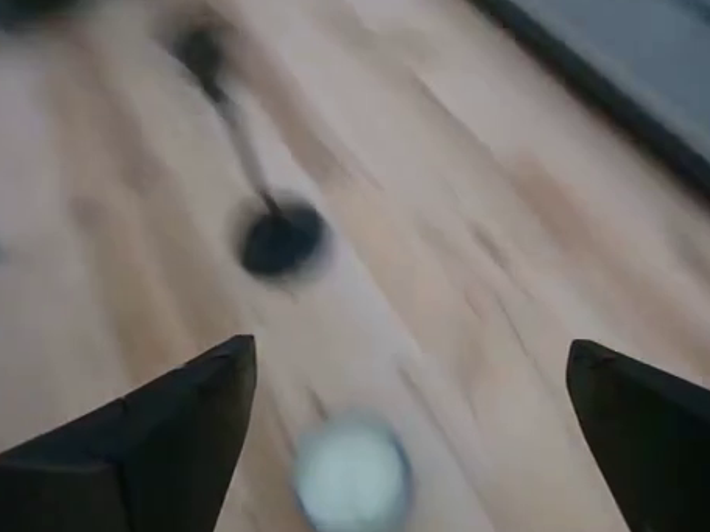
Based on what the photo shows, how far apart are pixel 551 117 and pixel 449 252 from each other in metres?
0.148

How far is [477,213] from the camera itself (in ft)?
1.168

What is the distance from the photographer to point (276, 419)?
0.301 meters

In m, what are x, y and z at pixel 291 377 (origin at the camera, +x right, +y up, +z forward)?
(-0.039, -0.069, 0.313)

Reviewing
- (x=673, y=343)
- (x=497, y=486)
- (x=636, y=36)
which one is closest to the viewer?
(x=497, y=486)

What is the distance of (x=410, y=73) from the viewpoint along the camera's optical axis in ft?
1.406

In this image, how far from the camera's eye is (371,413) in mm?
297

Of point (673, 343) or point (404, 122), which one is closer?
point (673, 343)

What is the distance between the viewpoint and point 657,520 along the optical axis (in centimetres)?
7.7

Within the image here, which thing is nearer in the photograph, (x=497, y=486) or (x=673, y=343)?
(x=497, y=486)

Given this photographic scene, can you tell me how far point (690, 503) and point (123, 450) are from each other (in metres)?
0.077

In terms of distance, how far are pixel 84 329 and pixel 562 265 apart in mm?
324

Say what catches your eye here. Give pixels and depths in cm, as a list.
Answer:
- bowl (354, 476): 24.7 cm
- lone black holder (257, 176): 39.1 cm

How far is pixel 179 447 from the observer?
72mm

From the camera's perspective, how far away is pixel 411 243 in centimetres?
35.0

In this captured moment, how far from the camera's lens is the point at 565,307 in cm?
31.7

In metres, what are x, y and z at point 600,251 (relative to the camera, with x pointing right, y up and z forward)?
(0.164, 0.010, 0.333)

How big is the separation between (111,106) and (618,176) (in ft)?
1.377
